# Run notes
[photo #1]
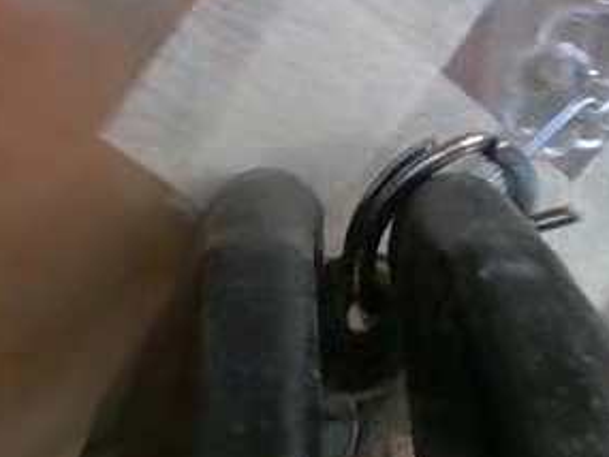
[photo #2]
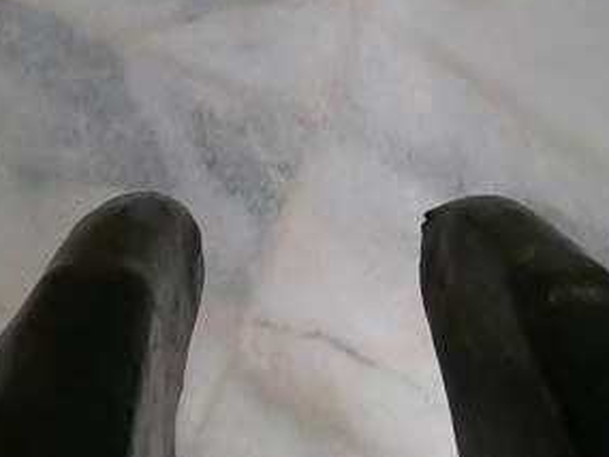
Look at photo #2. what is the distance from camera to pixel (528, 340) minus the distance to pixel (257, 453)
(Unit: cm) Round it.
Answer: -59 cm.
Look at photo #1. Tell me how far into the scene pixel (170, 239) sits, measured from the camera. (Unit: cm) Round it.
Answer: 11 cm.
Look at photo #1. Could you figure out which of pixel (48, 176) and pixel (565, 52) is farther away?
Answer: Pixel (565, 52).
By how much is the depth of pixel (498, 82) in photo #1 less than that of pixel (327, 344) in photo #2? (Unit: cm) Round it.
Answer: 54 cm.
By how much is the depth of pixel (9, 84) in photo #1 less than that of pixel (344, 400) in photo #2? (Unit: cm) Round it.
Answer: 57 cm.
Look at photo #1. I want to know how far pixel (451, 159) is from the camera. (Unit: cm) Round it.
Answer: 12 cm.
